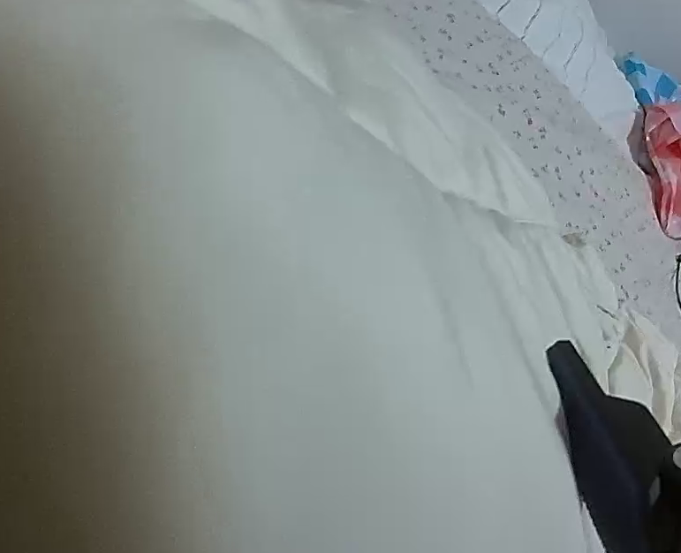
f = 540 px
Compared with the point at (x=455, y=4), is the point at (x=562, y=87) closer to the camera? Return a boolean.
False
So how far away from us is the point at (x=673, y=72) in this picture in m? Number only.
1.13
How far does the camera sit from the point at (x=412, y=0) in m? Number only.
0.49
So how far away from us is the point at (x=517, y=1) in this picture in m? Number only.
0.71
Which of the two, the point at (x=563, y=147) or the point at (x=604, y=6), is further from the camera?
point at (x=604, y=6)
